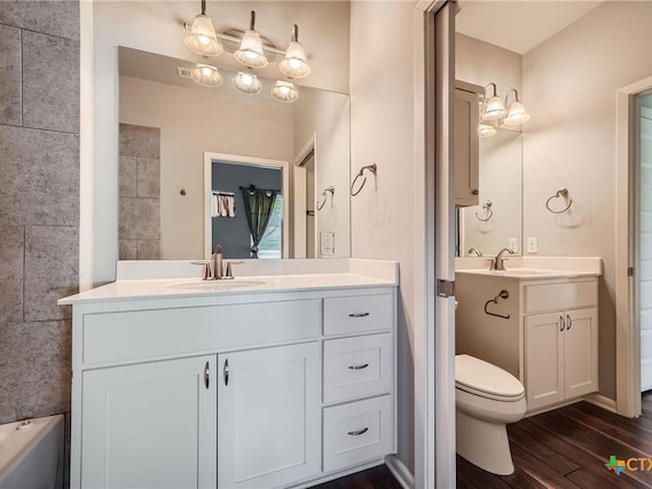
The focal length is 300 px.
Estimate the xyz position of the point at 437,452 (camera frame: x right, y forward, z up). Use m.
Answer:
(0.43, 1.12, -0.80)

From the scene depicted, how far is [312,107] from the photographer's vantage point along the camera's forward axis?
1.79 m

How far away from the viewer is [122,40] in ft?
4.72

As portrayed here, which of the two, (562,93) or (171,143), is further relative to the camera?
(562,93)

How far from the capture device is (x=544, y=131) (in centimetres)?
229

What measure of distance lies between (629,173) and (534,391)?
144 cm

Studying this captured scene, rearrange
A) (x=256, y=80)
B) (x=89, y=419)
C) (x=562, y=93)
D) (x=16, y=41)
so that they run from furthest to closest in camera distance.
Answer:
(x=562, y=93) > (x=256, y=80) > (x=16, y=41) > (x=89, y=419)

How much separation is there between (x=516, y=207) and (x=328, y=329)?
6.89 ft

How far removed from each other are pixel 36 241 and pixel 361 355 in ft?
4.61

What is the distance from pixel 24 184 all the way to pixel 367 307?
1.47 m

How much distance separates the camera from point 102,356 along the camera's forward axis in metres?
0.93

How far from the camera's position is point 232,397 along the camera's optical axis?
1.06 m

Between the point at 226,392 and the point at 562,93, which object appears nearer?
the point at 226,392

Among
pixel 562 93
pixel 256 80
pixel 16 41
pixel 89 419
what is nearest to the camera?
pixel 89 419

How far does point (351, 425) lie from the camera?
1215mm

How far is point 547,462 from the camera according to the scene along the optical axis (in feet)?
4.43

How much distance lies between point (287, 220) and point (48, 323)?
1123 mm

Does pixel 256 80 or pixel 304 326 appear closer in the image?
pixel 304 326

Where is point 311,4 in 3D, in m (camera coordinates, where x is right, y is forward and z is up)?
(-0.08, 1.75, 1.42)

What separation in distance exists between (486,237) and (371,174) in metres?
1.28

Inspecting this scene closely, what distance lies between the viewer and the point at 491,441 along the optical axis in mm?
1312

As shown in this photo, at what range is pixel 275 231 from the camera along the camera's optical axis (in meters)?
1.70

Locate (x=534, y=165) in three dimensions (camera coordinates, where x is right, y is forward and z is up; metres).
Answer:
(1.71, 2.36, 0.65)
